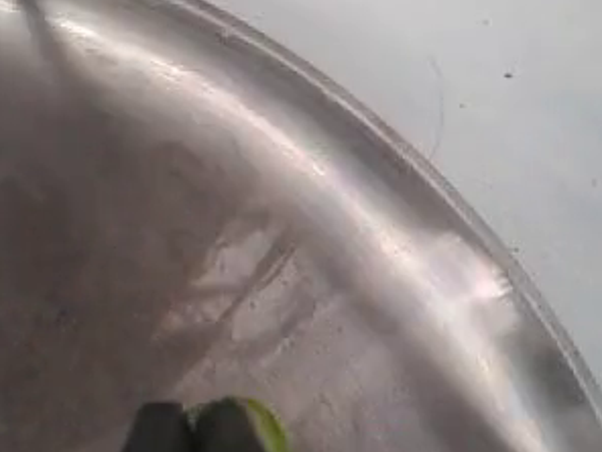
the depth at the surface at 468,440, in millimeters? Around 191 millimeters.
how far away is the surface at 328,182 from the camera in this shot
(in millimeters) Approximately 203 millimeters.
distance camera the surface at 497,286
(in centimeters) About 20 centimeters from the camera.
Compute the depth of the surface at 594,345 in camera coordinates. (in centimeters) That's 22 centimeters.
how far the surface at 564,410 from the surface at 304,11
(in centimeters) That's roughly 10 centimeters.
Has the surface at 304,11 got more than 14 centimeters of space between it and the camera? Yes
